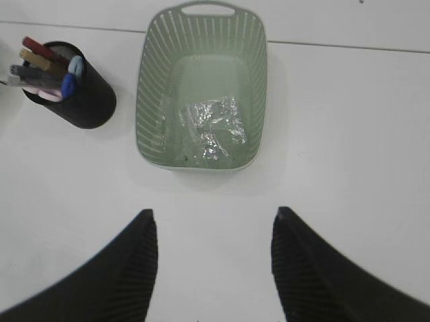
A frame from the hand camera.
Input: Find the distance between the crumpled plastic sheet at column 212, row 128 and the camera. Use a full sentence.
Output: The estimated depth of the crumpled plastic sheet at column 212, row 128 from the camera is 0.464 metres.
